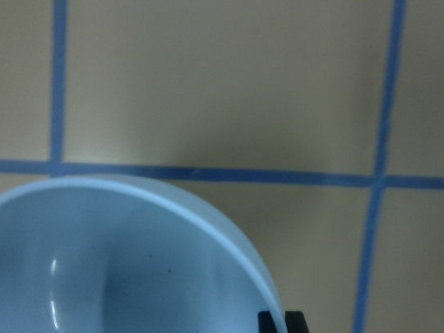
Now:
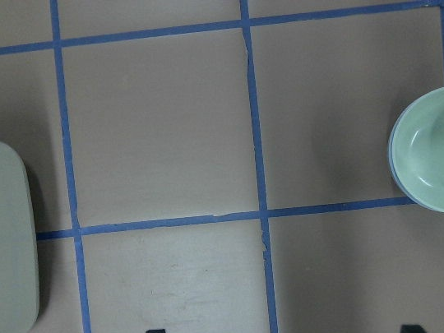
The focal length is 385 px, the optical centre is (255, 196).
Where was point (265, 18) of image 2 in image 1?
out of view
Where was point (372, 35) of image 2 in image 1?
out of view
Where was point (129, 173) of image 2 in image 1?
out of view
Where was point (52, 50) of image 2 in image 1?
out of view
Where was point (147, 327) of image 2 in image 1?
out of view
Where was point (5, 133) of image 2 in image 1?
out of view
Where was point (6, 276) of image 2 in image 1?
out of view
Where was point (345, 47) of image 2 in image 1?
out of view
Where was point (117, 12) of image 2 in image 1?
out of view
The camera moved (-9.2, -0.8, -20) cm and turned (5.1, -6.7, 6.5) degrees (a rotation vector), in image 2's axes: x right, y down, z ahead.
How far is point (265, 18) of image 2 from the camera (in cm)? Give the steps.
In image 1: out of view, so can't triangulate
Depth by eye ≈ 45.8 cm
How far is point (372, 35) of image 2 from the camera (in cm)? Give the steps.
In image 1: out of view, so can't triangulate
Depth by eye ≈ 45.7 cm
